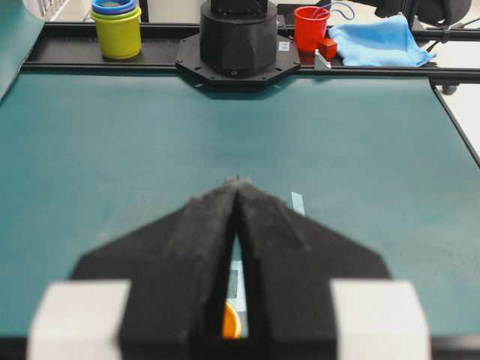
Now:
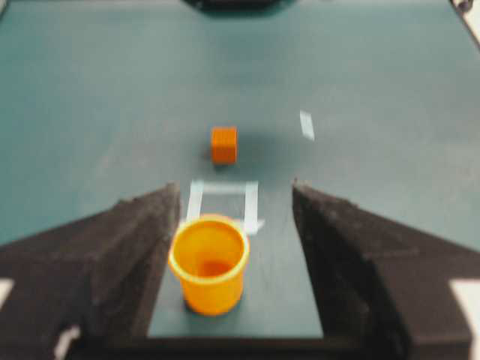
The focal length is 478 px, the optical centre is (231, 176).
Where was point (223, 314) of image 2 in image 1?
out of view
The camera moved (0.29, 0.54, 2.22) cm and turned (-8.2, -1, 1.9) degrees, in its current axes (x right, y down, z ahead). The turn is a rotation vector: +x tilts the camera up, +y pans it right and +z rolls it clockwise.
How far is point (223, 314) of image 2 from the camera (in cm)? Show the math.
Match in image 1: out of view, so can't triangulate
Depth ≈ 36.3 cm
